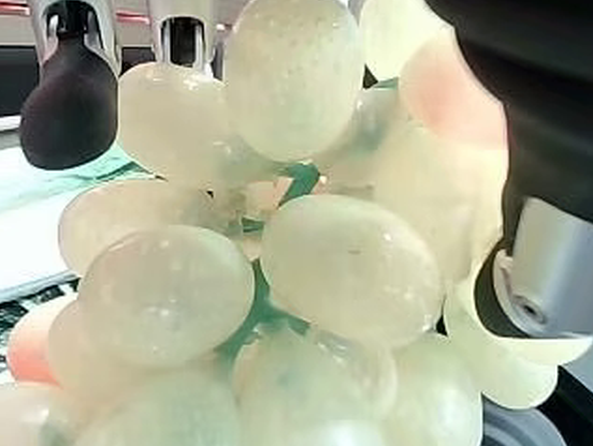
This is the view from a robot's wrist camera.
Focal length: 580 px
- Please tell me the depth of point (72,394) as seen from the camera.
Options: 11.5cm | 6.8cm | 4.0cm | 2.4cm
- 11.5cm
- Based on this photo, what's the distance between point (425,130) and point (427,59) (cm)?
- 1.4cm
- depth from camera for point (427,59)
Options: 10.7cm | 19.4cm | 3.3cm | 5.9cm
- 10.7cm
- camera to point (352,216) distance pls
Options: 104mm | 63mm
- 104mm
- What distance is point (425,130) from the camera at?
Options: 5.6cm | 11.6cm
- 11.6cm
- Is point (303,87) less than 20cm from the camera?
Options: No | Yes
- Yes
